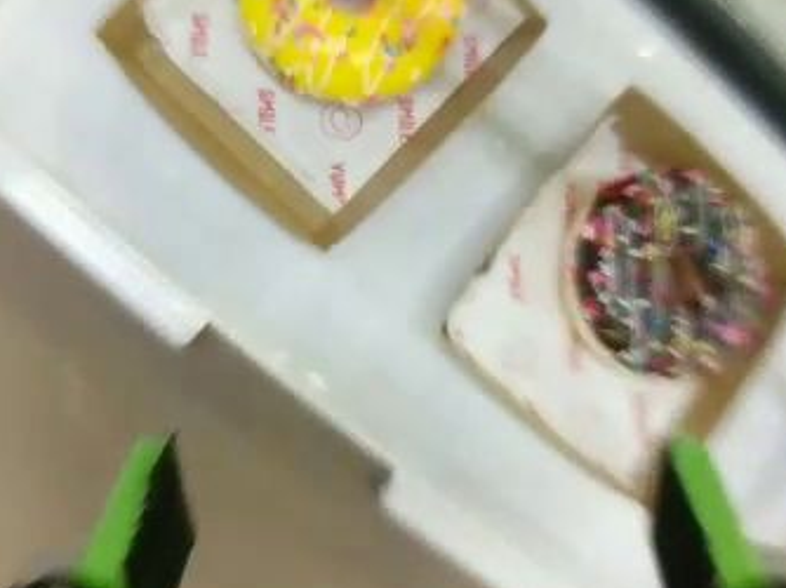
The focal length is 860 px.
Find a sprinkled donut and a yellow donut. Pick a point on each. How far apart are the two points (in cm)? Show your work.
Sprinkled donut: pixel (669, 276), depth: about 34.8 cm
Yellow donut: pixel (351, 55), depth: about 33.3 cm
Gap in the image plane: about 16.0 cm
Depth gap = 34.8 - 33.3 = 1.5 cm
Distance = sqrt(gap in the image plane^2 + depth gap^2) = sqrt(16.0^2 + 1.5^2) = 16.1 cm
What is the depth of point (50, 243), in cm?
34.1
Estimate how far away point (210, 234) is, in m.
0.346
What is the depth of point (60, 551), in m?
0.331
